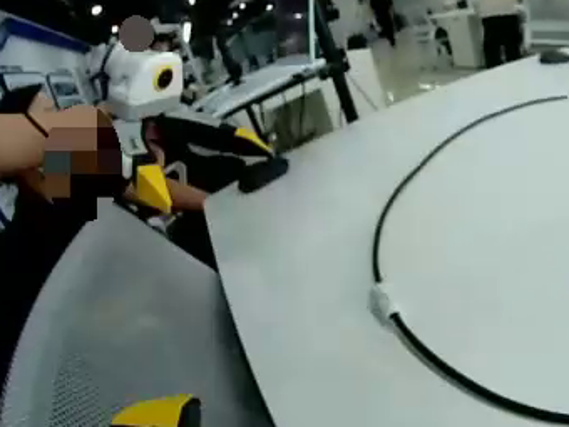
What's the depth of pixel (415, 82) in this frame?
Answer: 385.0 cm.
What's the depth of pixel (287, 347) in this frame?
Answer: 28.8 cm.
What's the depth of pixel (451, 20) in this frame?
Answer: 345.7 cm.
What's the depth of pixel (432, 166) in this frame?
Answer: 44.6 cm.
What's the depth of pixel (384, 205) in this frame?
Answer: 41.3 cm.
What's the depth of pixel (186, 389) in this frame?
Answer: 26.4 cm.
